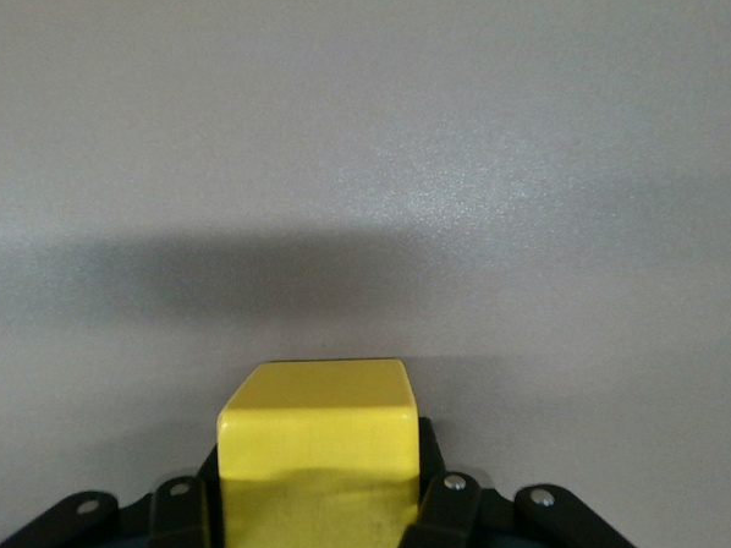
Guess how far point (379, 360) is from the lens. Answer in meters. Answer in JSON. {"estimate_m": 0.158}
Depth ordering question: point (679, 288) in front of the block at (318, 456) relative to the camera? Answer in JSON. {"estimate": false}
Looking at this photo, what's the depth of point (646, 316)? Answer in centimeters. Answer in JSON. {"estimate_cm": 16.2}
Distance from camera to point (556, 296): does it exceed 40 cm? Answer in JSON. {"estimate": false}
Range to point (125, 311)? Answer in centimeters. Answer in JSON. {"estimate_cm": 16.1}
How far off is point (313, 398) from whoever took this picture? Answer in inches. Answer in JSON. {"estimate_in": 4.8}
